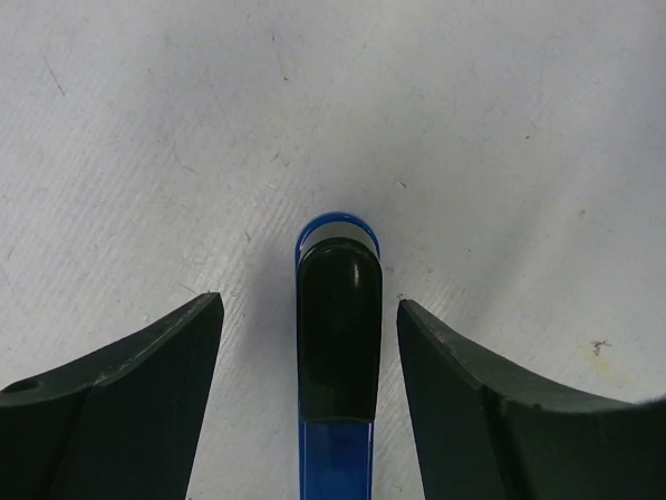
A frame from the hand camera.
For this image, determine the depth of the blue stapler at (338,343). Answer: Looks like 13.6 cm.
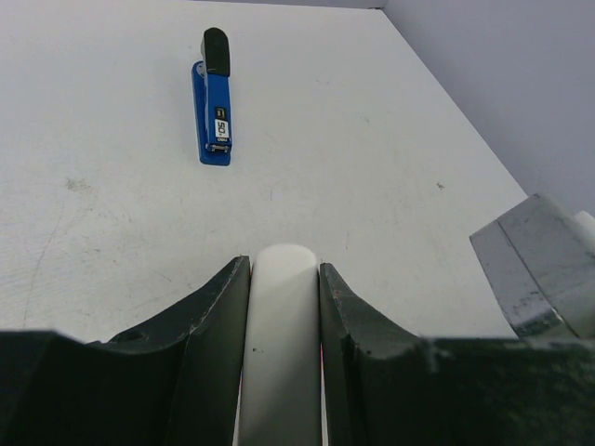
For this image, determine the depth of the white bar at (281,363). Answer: Looks like 11.6 cm.
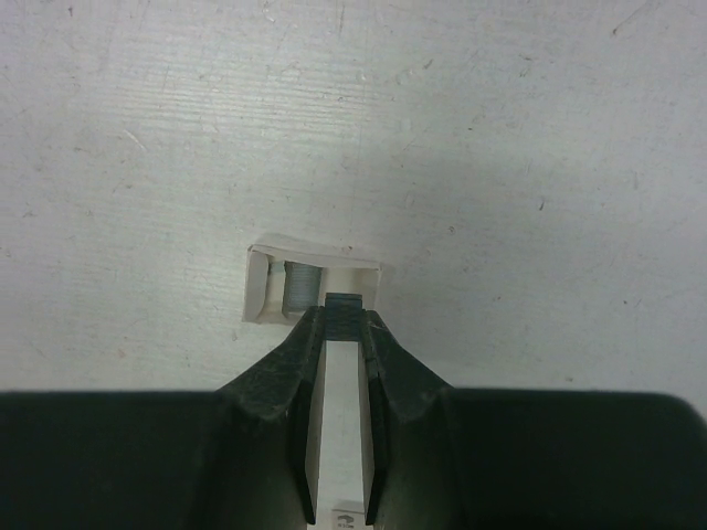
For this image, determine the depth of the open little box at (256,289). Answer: Looks like 18.2 cm.
